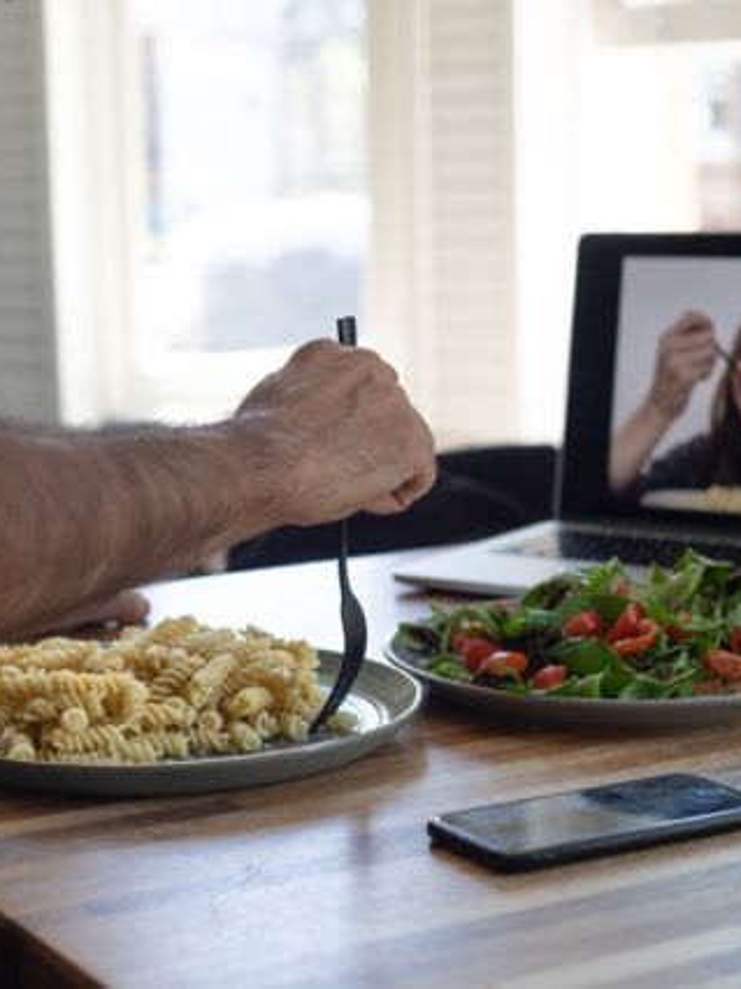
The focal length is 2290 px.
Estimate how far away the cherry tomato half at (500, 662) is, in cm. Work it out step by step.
Edges: (479, 665), (528, 665)
Physical size: about 3.2 cm
Size in pixels = 528 - 479 = 49 px
Distance from the camera = focal length * physical size / size in pixels = 2290 * 3.2 / 49 = 149.6 cm
